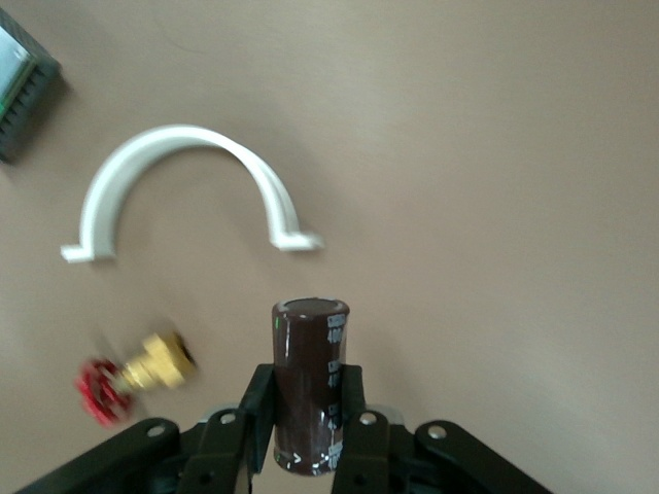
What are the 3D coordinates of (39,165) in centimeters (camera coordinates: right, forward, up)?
(-24.7, 33.3, 7.3)

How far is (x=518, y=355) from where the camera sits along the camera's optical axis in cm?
27.0

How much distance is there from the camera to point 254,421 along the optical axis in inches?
4.86

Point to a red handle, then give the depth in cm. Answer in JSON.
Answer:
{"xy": [97, 392], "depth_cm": 29.2}

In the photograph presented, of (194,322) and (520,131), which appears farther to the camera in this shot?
(194,322)

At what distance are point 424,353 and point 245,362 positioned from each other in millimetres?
135

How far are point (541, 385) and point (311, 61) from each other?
0.277 m

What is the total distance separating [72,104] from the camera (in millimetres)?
324

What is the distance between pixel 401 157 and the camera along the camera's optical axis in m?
0.278

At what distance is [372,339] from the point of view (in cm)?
28.8

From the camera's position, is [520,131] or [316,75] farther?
[316,75]

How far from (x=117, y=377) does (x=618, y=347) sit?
0.359 metres

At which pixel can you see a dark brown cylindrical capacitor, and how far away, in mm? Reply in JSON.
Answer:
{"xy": [309, 381], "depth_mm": 143}

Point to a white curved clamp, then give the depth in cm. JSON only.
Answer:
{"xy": [103, 203], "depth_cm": 30.5}

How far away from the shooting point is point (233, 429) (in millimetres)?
112

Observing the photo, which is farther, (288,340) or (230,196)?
(230,196)

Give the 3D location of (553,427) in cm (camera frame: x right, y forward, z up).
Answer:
(14.9, 26.8, -11.9)

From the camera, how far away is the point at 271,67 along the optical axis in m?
0.292

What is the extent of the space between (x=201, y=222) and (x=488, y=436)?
261mm

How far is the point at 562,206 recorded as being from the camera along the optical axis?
0.261 meters
